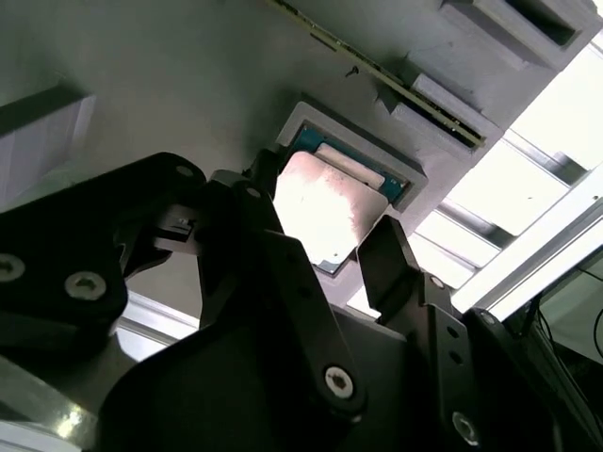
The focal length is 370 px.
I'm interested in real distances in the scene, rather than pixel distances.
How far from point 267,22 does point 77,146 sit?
0.301 feet

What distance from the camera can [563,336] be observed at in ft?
3.913

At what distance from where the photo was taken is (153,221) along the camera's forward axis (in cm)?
9.7

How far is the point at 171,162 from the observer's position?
0.358ft

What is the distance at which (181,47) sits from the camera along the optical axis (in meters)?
0.131

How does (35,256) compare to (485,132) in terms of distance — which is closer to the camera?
(35,256)

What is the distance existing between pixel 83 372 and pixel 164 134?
0.356 ft

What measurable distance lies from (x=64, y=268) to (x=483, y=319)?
0.107 meters

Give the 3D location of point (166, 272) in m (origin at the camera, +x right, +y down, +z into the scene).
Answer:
(-0.068, 0.025, 0.189)

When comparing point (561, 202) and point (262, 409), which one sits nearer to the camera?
point (262, 409)

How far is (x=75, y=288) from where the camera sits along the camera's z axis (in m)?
0.063

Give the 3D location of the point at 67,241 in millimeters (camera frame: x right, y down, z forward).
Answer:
(-44, 4, 71)

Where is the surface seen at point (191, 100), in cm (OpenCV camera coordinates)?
(-4.1, -4.7, 14.1)

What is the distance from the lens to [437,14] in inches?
4.81

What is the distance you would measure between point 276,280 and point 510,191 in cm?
13.0

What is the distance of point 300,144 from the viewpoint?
0.446ft

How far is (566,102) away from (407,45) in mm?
68

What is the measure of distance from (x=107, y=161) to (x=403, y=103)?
0.121m

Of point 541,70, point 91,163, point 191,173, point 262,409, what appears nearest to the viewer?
point 262,409

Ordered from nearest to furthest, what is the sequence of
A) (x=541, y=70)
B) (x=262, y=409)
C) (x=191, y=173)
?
1. (x=262, y=409)
2. (x=191, y=173)
3. (x=541, y=70)

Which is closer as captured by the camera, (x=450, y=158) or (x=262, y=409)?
(x=262, y=409)

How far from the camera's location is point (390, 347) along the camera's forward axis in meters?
0.088

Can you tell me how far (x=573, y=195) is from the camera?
0.162 meters
